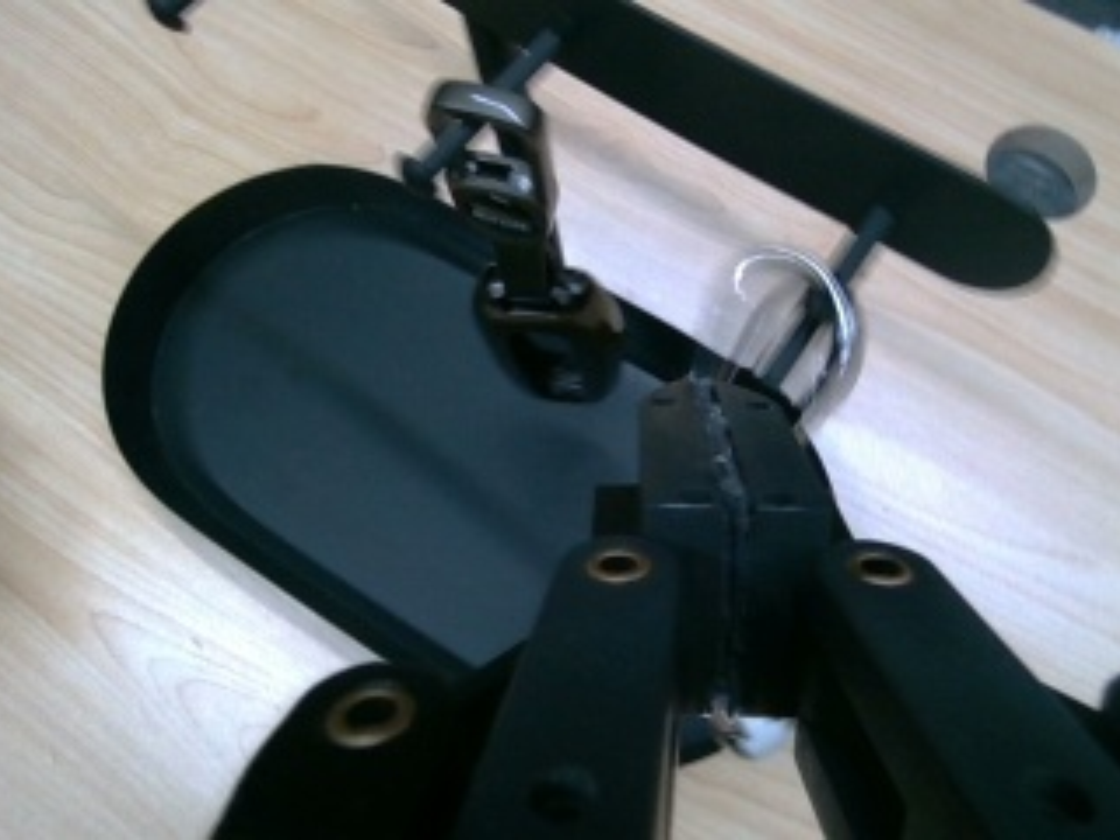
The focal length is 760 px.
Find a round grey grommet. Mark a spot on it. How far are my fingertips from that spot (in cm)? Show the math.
Where the fingertips would meet: pixel (699, 463), depth ≈ 11.2 cm
Round grey grommet: pixel (1041, 169), depth ≈ 33.9 cm
Forward = object depth - fingertip depth = 33.9 - 11.2 = 22.7 cm
Right of the fingertips ≈ 17.1 cm
Down from the fingertips ≈ -11.8 cm
Straight-line distance = √(forward² + right² + down²) = √(22.7² + 17.1² + (-11.8)²) = 30.8 cm
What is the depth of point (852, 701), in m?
0.066
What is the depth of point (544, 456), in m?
0.306
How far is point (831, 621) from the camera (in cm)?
7.0
